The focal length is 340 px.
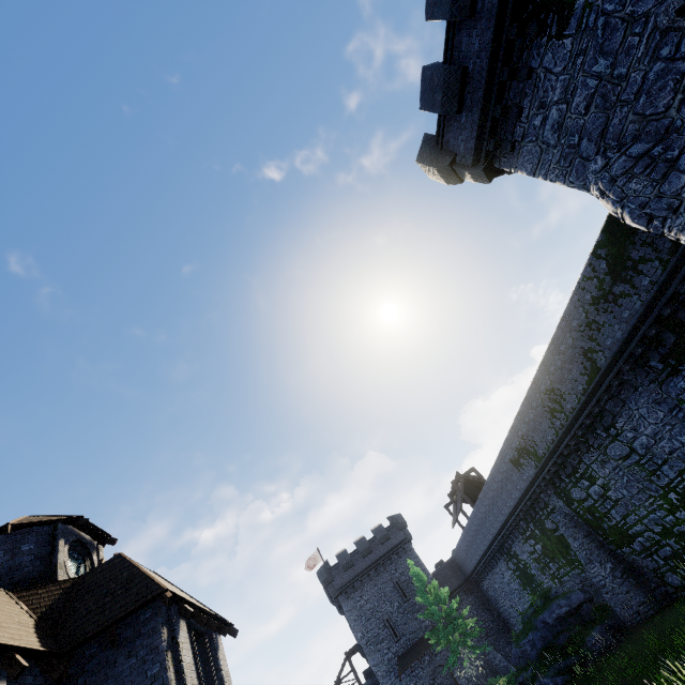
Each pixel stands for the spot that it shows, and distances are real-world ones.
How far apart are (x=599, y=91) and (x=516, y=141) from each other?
2.67 m

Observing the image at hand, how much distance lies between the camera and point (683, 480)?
1459cm

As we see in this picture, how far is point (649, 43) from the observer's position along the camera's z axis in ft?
26.6

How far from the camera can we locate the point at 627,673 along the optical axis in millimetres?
14164

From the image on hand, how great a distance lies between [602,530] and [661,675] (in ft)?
33.0

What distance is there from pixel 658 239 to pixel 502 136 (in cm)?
631

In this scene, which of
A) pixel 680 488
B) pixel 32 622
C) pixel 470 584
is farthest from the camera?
pixel 470 584

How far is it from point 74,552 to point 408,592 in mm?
34059

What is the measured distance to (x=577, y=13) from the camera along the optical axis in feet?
29.5

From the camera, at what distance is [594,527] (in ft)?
65.7

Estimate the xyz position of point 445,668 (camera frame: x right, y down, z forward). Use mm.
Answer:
(8029, 25335, 26625)

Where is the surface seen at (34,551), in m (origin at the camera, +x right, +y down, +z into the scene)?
(-12.11, 8.24, 13.48)

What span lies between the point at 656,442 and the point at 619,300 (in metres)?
6.82

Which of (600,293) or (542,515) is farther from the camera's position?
(542,515)

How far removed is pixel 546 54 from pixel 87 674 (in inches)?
887

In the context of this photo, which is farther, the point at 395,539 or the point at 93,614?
the point at 395,539

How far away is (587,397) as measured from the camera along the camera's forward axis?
53.7ft

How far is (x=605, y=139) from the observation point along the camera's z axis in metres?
9.58

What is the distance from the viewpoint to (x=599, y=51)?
891cm

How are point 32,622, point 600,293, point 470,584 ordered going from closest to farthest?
point 32,622
point 600,293
point 470,584

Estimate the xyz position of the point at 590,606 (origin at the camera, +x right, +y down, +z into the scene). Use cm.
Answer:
(1484, 1580, 2052)

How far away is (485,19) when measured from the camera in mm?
10523

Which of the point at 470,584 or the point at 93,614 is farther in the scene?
the point at 470,584
